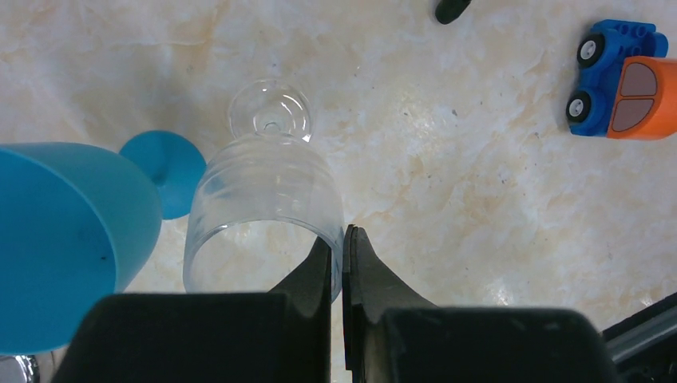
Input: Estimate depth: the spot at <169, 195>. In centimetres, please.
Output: Depth: 28.7 centimetres.
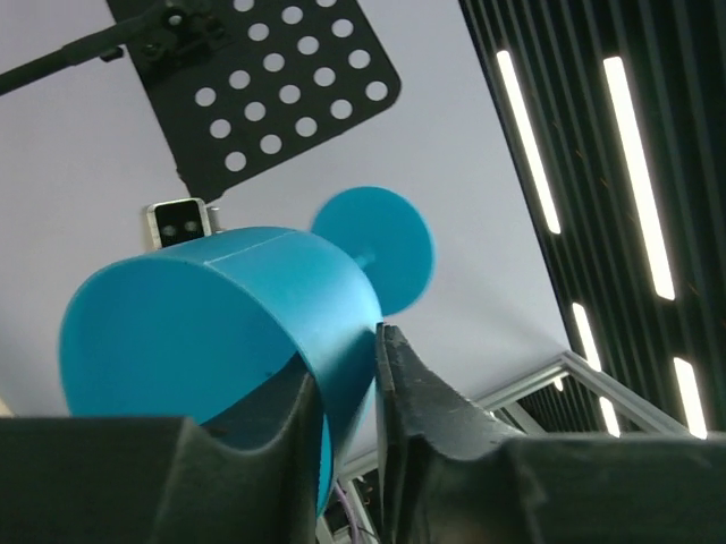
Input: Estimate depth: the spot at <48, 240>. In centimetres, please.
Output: Depth: 77.0 centimetres.
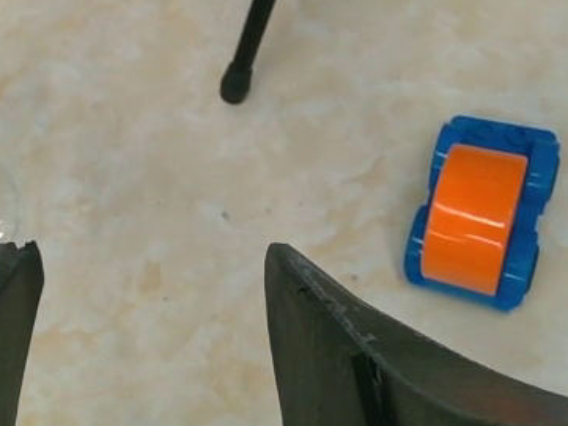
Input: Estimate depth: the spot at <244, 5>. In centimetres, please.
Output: Depth: 46.0 centimetres.
